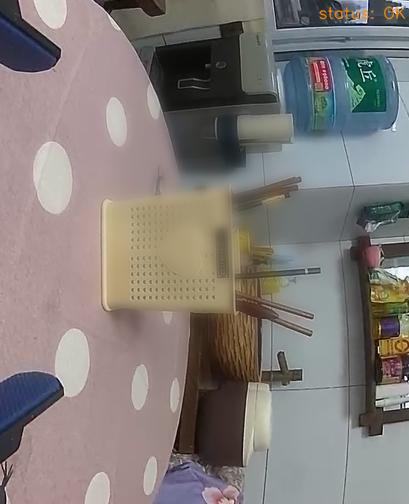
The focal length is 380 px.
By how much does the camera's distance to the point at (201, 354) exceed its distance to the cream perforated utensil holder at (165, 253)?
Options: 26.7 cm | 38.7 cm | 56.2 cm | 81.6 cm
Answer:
56.2 cm
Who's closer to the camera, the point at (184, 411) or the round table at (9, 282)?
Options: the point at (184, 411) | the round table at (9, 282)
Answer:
the round table at (9, 282)
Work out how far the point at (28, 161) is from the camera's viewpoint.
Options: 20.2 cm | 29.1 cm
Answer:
29.1 cm
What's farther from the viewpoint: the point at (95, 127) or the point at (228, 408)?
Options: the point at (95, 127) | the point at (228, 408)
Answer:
the point at (228, 408)
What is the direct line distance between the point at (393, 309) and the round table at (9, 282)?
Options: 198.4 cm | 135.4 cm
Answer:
135.4 cm
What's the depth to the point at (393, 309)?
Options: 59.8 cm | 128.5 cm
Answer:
128.5 cm
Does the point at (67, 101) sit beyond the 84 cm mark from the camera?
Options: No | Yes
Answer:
No
